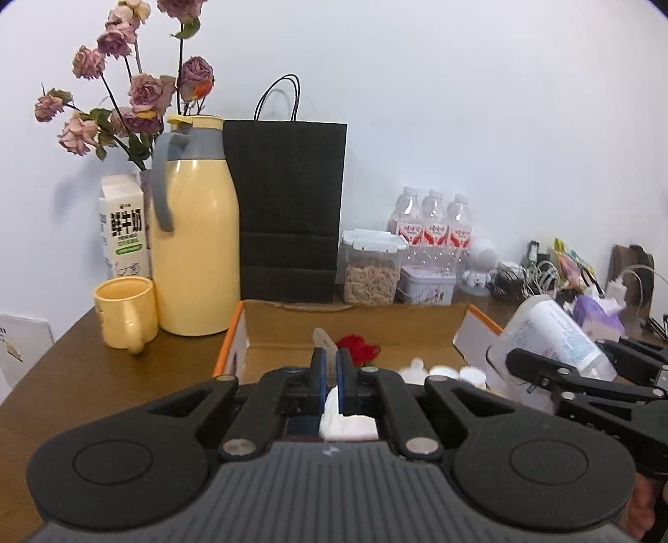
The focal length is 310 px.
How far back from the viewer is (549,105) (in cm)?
60.8

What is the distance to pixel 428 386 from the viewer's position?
0.09 meters

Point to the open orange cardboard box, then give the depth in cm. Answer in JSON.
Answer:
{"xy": [234, 330], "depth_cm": 31.6}

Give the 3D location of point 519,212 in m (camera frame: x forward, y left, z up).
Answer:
(0.704, -0.496, 0.177)

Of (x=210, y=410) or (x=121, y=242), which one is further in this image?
(x=121, y=242)

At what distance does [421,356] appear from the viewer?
0.42 metres

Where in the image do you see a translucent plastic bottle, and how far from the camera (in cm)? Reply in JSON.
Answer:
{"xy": [551, 334], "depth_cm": 15.7}

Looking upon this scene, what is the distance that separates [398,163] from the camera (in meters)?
0.63

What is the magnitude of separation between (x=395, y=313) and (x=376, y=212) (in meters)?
0.31

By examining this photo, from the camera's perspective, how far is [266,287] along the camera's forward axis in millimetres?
562

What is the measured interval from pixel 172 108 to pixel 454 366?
24.94 inches

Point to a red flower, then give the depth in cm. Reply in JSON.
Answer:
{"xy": [359, 349], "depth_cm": 37.2}

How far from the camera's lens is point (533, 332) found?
16.7 cm

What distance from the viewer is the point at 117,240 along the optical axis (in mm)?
424

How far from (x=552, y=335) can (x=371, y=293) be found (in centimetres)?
41.8

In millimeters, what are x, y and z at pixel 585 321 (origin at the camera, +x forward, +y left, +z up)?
(442, -480, -79)

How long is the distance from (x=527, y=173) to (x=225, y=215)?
0.74 m

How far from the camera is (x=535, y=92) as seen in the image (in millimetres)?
594

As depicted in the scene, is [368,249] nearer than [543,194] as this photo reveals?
Yes
